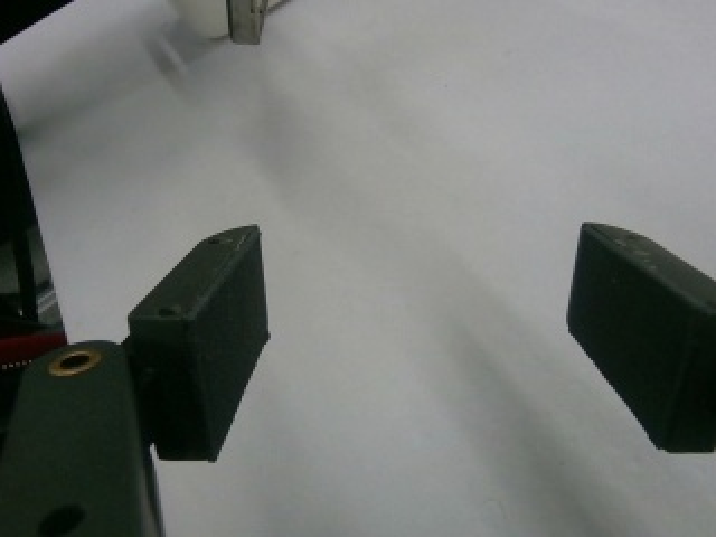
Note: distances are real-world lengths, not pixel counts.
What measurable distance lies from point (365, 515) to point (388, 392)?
0.037m

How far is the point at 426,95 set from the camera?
0.242m

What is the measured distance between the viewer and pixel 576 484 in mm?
128

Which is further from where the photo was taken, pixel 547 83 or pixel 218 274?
pixel 547 83

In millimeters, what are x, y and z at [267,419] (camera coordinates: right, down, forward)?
(-31, 52, 170)

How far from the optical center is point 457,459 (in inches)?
5.60

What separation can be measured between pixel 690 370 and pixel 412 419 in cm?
9.5

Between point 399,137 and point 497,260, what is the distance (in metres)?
0.086

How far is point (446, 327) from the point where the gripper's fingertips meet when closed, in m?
0.059

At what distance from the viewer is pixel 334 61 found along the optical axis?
0.285 m

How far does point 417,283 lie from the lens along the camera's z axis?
182 mm

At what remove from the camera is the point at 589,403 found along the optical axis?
0.138m

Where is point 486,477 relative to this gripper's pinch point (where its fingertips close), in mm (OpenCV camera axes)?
(22, 53, 25)

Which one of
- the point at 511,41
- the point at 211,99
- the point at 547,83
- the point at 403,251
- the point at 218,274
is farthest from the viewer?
the point at 211,99

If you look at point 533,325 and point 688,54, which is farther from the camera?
point 688,54

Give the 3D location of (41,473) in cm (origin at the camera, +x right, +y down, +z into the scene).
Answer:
(-3.4, 2.2, 5.4)

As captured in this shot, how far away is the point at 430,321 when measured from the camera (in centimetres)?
17.1

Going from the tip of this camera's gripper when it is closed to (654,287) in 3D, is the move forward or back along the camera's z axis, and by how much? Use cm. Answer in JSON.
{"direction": "back", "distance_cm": 3.4}

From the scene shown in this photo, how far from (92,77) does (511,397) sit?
0.386 m

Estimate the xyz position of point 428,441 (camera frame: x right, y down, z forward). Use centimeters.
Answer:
(2.2, 5.3, 14.8)

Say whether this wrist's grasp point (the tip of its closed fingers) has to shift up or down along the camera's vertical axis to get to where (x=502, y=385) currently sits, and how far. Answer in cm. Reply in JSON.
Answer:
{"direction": "down", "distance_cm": 3.0}

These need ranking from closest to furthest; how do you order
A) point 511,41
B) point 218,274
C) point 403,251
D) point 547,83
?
1. point 218,274
2. point 403,251
3. point 547,83
4. point 511,41

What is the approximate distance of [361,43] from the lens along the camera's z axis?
0.288 m

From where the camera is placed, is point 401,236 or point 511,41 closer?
point 401,236

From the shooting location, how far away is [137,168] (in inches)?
11.33

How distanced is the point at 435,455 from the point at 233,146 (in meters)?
0.197

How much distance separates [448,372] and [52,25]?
20.18 inches
